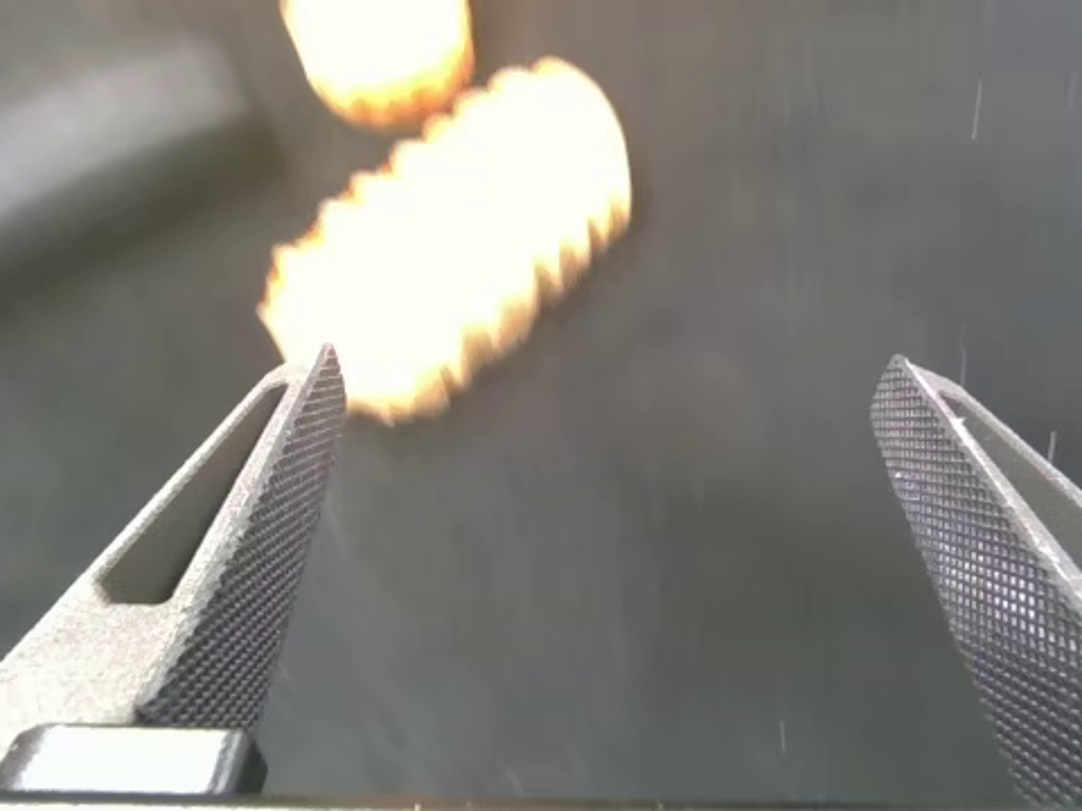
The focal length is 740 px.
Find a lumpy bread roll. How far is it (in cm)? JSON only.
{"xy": [460, 235], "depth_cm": 25.3}
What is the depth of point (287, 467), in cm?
10.8
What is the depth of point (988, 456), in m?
0.100
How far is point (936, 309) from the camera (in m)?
0.271
